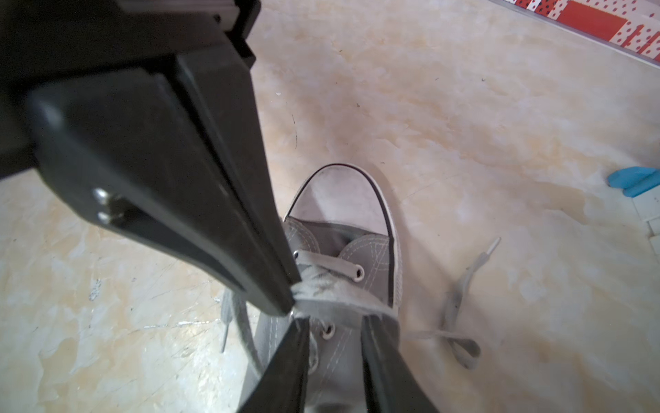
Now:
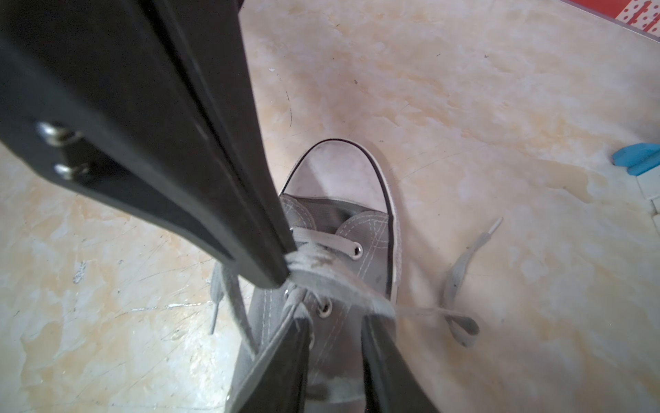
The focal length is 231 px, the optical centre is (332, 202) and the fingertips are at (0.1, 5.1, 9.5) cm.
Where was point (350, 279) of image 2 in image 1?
[352, 301]
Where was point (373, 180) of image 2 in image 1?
[374, 204]
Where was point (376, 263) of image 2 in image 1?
[377, 284]
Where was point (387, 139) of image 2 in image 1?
[388, 161]
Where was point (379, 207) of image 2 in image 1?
[380, 230]
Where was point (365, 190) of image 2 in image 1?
[366, 213]
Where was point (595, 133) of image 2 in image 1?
[590, 155]
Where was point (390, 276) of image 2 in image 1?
[391, 297]
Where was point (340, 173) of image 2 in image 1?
[342, 198]
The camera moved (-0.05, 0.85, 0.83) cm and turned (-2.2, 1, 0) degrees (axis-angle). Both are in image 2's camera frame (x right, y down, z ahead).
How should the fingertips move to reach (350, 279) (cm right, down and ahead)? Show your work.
Same point in image 1: (352, 301)
Lens distortion: small, but non-square pixels can throw off triangulation
Depth ~ 8.7 cm
Right of the camera ~ 0.7 cm
Down from the camera ~ 2.7 cm
Offset = (right, down, depth) - fingertips = (0.7, 2.7, 8.7) - (0.1, 5.1, 9.5) = (0.6, -2.4, -0.8) cm
Would closing now pinch that exact spot? no
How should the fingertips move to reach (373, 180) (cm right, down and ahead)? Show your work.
Same point in image 1: (374, 204)
Lens distortion: small, but non-square pixels can throw off triangulation
Depth ~ 15.4 cm
Right of the camera = (x - centre x) * depth / focal length = (373 - 332) * 15.4 / 231 = 2.7 cm
Down from the camera = (y - centre y) * depth / focal length = (180 - 202) * 15.4 / 231 = -1.5 cm
Offset = (right, down, depth) - fingertips = (2.7, -1.5, 15.4) - (0.1, 5.1, 9.5) = (2.6, -6.6, 5.9) cm
Would closing now pinch that exact spot? no
